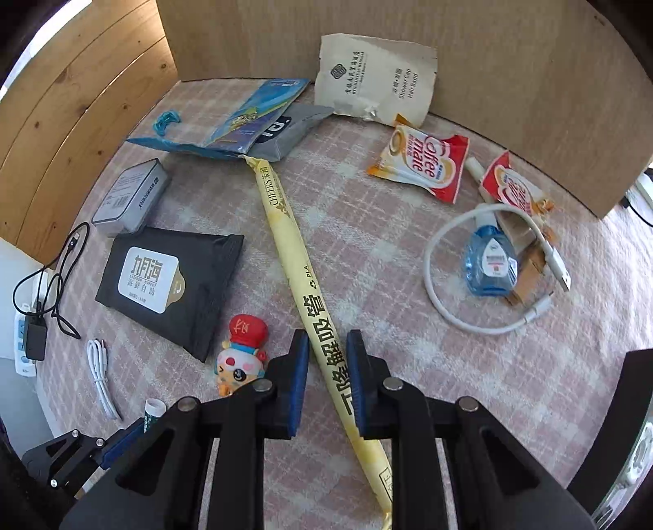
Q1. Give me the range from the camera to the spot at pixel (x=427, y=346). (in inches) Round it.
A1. ~5 in

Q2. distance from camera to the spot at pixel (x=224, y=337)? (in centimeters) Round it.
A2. ~14 cm

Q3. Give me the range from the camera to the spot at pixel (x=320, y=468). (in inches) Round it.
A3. ~4 in

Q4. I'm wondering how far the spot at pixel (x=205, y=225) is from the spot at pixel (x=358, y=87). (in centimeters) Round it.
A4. ~16 cm

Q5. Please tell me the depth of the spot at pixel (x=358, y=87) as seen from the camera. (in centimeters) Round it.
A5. ~15 cm

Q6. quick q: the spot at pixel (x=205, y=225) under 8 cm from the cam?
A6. nope

